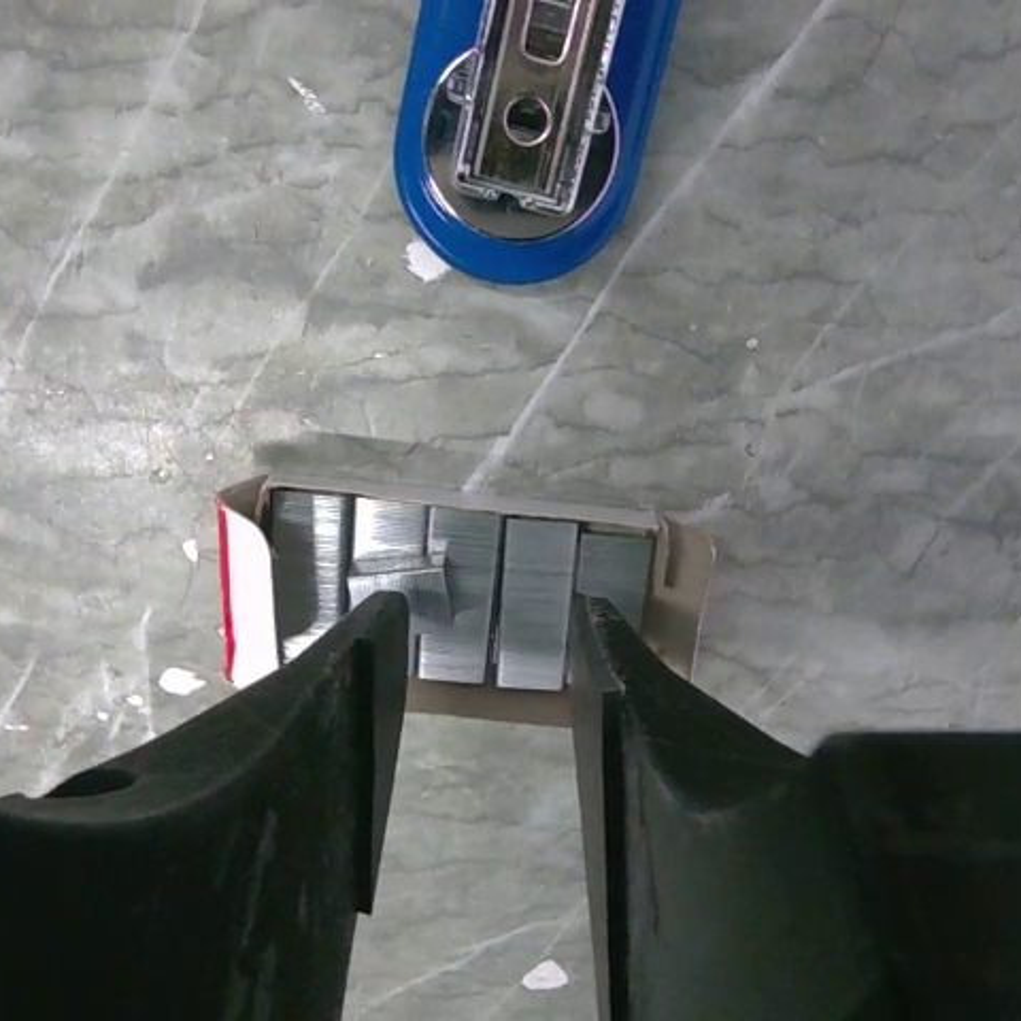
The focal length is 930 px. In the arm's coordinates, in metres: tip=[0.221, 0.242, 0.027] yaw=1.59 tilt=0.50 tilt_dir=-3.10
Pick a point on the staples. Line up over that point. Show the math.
Staples: at (534, 596)
Going straight down, the gripper lands at: (492, 580)
Offset right in the picture: about 0.007 m
Offset up in the picture: about -0.003 m
Picture right, in the arm's axes = (cos(yaw), sin(yaw)) = (cos(1.59), sin(1.59)) = (-0.019, 1.000)
Picture up, in the arm's axes = (-sin(yaw), cos(yaw)) = (-1.000, -0.019)
Move = offset right * picture right + offset up * picture up = 0.007 * (-0.019, 1.000) + (-0.003) * (-1.000, -0.019) = (0.003, 0.007) m
Target = tip + move = (0.221, 0.242) + (0.003, 0.007) = (0.224, 0.249) m
Distance to move = sqrt(0.003^2 + 0.007^2) = 0.008 m
Lined up before the move (within 0.02 m)? 0.008 < 0.02, so yes
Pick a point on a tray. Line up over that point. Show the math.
Tray: at (685, 579)
Going straight down, the gripper lands at: (492, 580)
Offset right in the picture: about 0.034 m
Offset up in the picture: about 0.000 m
Picture right, in the arm's axes = (cos(yaw), sin(yaw)) = (cos(1.59), sin(1.59)) = (-0.019, 1.000)
Picture up, in the arm's axes = (-sin(yaw), cos(yaw)) = (-1.000, -0.019)
Move = offset right * picture right + offset up * picture up = 0.034 * (-0.019, 1.000) + 0.000 * (-1.000, -0.019) = (-0.001, 0.034) m
Target = tip + move = (0.221, 0.242) + (-0.001, 0.034) = (0.220, 0.276) m
Distance to move = sqrt((-0.001)^2 + 0.034^2) = 0.034 m
Lined up before the move (within 0.02 m)? 0.034 >= 0.02, so no
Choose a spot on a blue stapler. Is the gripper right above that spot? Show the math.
Blue stapler: at (534, 128)
Going straight down, the gripper lands at: (492, 580)
Offset right in the picture: about 0.007 m
Offset up in the picture: about 0.074 m
Picture right, in the arm's axes = (cos(yaw), sin(yaw)) = (cos(1.59), sin(1.59)) = (-0.019, 1.000)
Picture up, in the arm's axes = (-sin(yaw), cos(yaw)) = (-1.000, -0.019)
Move = offset right * picture right + offset up * picture up = 0.007 * (-0.019, 1.000) + 0.074 * (-1.000, -0.019) = (-0.074, 0.006) m
Target = tip + move = (0.221, 0.242) + (-0.074, 0.006) = (0.147, 0.248) m
Distance to move = sqrt((-0.074)^2 + 0.006^2) = 0.074 m
Lined up (within 0.02 m)? 0.074 >= 0.02, so no
